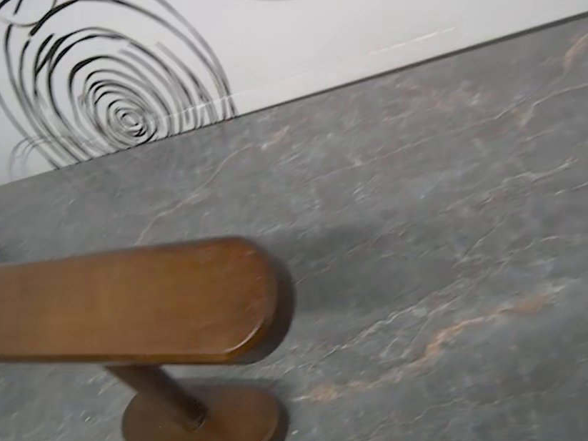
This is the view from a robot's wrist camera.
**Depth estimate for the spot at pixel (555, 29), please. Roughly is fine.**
About 45 centimeters.

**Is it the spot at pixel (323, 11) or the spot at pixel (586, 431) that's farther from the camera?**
The spot at pixel (323, 11).

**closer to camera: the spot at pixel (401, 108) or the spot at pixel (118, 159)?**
The spot at pixel (401, 108).

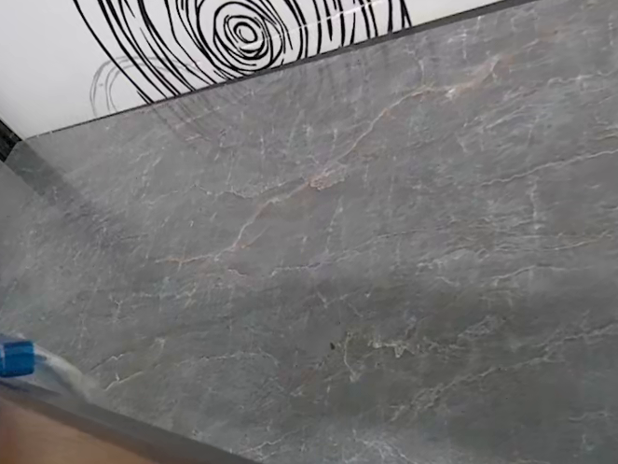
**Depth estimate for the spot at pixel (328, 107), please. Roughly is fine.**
About 46 centimeters.

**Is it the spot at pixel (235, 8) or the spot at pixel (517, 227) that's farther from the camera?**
The spot at pixel (235, 8).

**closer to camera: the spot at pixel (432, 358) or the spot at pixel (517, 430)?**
The spot at pixel (517, 430).

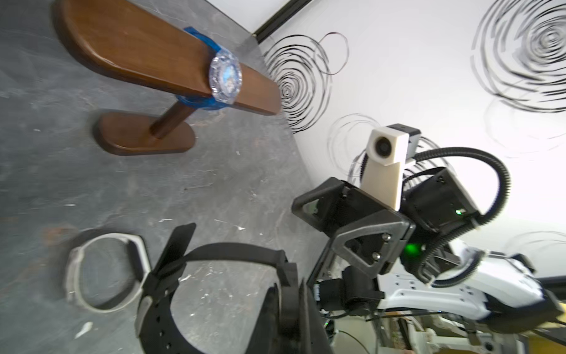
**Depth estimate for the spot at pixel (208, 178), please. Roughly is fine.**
About 36 centimeters.

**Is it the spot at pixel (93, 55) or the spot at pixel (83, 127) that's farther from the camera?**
The spot at pixel (83, 127).

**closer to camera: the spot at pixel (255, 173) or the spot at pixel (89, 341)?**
The spot at pixel (89, 341).

